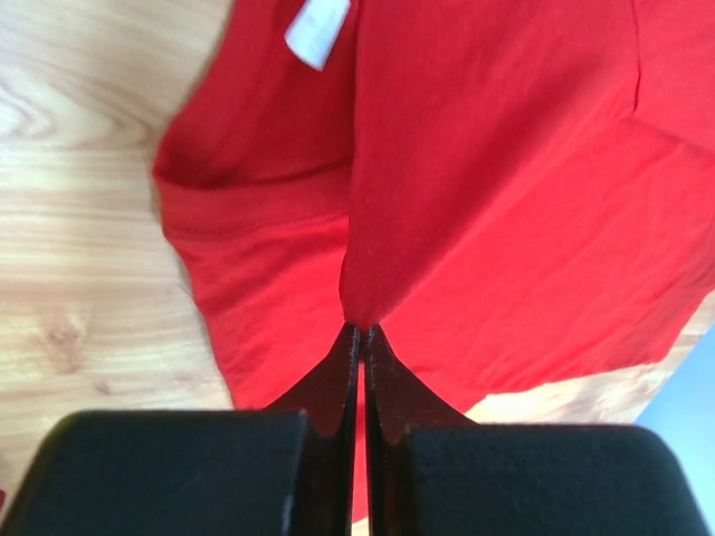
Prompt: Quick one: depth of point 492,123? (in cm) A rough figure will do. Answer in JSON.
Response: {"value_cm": 22}

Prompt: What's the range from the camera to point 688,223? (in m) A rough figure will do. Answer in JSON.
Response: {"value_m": 0.40}

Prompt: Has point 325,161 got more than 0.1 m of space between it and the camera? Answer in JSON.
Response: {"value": true}

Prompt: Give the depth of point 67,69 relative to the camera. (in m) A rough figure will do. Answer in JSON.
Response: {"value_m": 0.14}

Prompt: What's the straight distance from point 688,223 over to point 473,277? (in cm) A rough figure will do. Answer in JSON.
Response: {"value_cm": 26}

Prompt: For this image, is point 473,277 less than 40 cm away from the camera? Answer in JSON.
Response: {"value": true}

